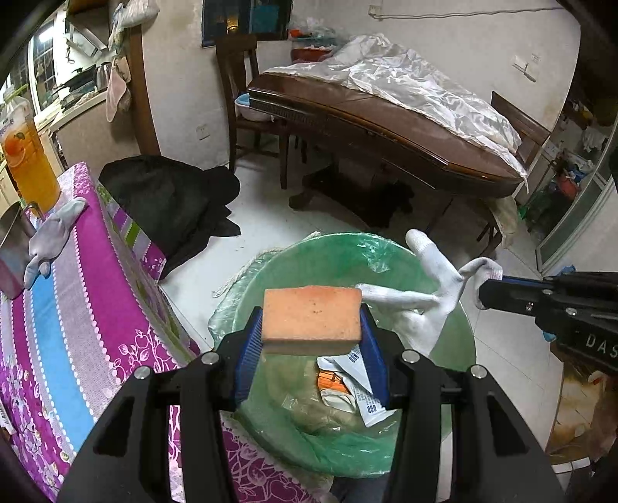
60 mm — is pixel x=142, y=353 closer than that to the camera? Return a boolean. Answer: false
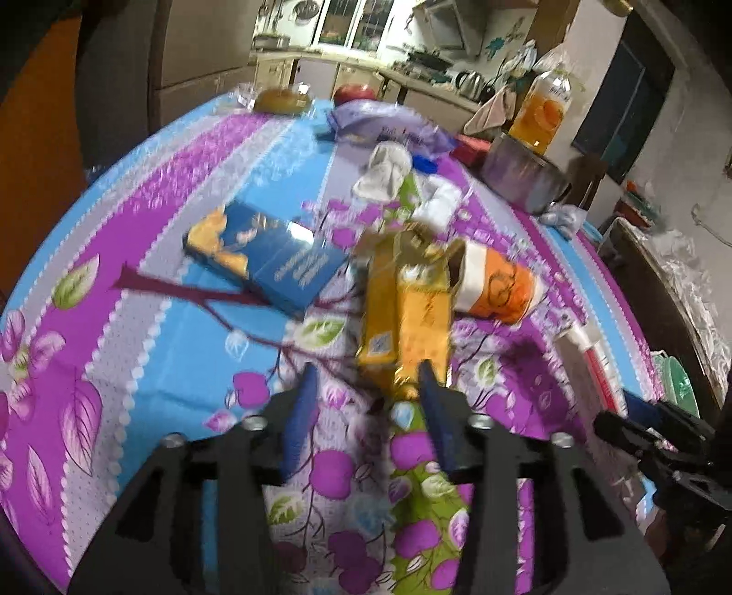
50 mm — is pixel x=398, y=534 closer than that to the camera? Return a boolean. Answer: false
